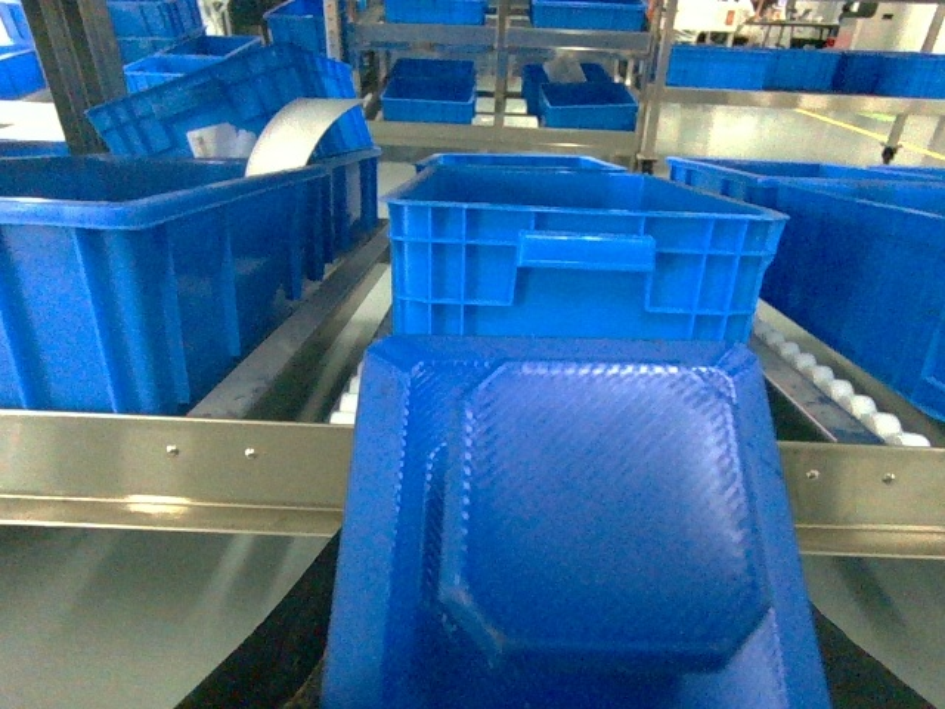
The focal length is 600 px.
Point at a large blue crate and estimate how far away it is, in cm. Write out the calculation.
Location: (504, 251)
Opposite edges: (392, 248), (771, 257)
Apparent size = √((771 − 392)² + (257 − 248)²) = 379 px
Physical size ≈ 29.8 cm
Distance from the camera = focal length × physical size ÷ apparent size = 600 × 29.8 ÷ 379 = 47.2 cm
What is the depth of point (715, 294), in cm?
47.7
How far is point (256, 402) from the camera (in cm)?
46.1
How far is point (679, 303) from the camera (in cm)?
48.0
